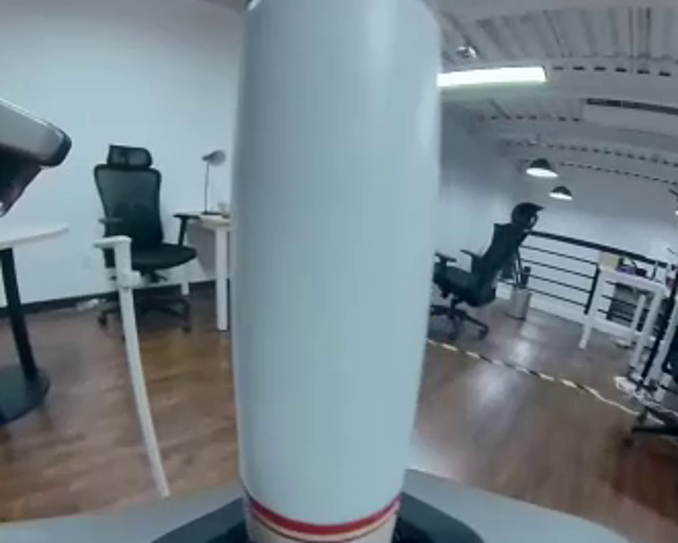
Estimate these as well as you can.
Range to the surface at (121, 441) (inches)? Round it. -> about 40 in
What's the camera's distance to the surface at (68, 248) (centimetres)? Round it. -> about 215 cm
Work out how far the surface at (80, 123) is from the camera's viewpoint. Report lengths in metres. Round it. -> about 1.99 m
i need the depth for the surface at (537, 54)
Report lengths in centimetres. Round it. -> about 326 cm
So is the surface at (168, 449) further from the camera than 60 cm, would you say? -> yes
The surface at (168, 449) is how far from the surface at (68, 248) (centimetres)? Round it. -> about 220 cm
